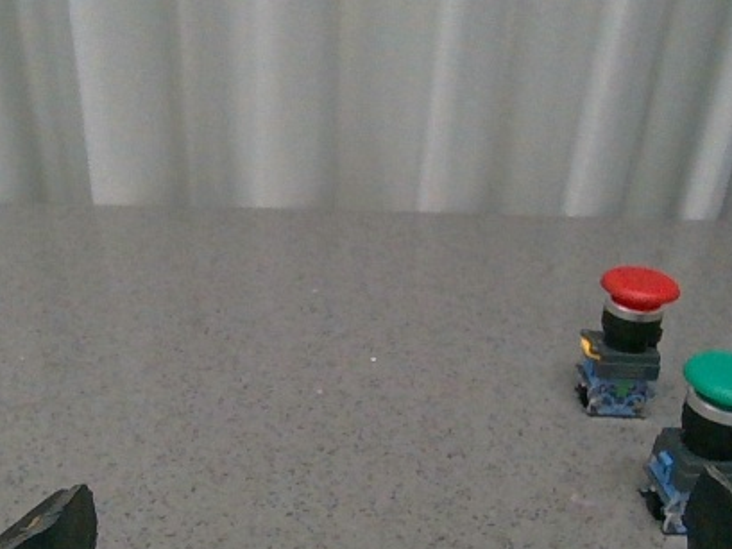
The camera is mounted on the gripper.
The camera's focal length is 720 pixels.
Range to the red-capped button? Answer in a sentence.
The camera is separated from the red-capped button by 357 millimeters.
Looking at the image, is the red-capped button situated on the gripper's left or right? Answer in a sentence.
With the gripper as reference, the red-capped button sits to the right.
